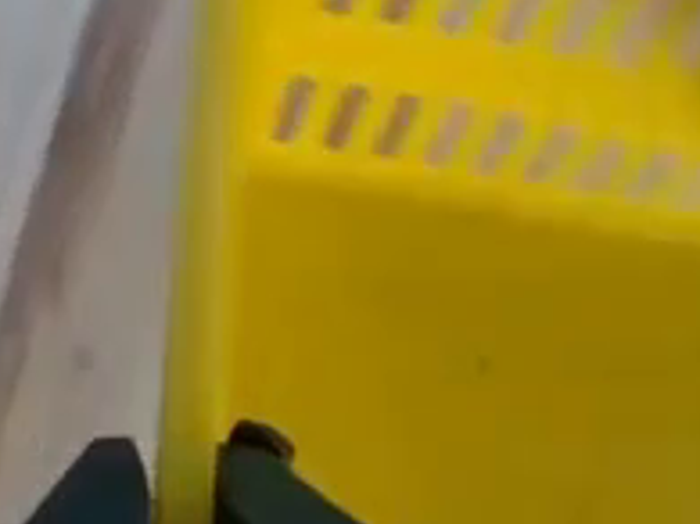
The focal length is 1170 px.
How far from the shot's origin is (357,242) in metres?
0.180

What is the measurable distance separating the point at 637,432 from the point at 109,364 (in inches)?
4.57

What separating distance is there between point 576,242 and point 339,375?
4.4 centimetres

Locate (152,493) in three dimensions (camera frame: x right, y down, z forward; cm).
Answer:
(-1.6, 1.9, 9.3)

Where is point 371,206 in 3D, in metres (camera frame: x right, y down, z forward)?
(0.002, -0.008, 0.183)

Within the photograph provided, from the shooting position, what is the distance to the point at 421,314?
18.1 centimetres

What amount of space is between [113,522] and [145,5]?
217 millimetres

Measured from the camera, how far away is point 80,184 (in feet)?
0.863

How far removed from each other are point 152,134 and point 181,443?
0.188 metres

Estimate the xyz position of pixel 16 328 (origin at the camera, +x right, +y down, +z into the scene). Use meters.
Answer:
(-0.072, 0.014, 0.247)

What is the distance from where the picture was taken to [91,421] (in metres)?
0.250

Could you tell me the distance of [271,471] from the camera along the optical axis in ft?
0.324

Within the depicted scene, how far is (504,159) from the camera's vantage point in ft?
0.609

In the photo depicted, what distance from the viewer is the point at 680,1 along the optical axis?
0.552 ft

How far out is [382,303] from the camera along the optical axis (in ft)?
0.587

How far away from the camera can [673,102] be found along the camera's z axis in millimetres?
181
